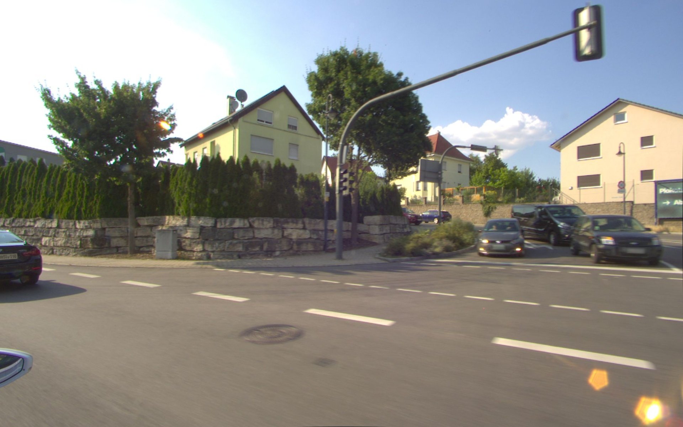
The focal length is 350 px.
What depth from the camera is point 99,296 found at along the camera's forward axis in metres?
7.24

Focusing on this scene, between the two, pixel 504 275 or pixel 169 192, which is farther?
pixel 169 192

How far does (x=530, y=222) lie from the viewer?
62.5 feet

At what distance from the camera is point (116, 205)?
17.4m

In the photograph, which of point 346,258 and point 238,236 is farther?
point 238,236

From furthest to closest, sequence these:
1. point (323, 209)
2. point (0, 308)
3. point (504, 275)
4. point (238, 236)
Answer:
point (323, 209)
point (238, 236)
point (504, 275)
point (0, 308)

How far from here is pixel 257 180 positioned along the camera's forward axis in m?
15.5

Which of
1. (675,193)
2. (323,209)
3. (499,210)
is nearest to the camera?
(323,209)

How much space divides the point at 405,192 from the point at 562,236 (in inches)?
1332

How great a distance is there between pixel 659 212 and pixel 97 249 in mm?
36566

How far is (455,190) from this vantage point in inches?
2000

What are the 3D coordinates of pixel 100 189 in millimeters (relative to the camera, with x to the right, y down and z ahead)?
(-12192, -1484, 17653)

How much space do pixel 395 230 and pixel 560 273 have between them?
11022 mm

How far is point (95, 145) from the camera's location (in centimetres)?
1352

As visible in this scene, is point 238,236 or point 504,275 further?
point 238,236

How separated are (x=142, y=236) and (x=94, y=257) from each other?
2.19 meters

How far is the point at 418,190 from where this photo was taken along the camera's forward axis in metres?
49.6

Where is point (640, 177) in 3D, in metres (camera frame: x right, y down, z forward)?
(26.23, -3.57, 30.68)

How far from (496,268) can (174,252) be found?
39.8 ft

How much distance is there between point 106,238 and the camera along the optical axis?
16.7 metres

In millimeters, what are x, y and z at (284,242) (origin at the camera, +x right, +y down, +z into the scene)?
(-2476, 926, 14975)

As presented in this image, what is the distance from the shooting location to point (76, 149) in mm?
13926

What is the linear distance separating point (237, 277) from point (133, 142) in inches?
365
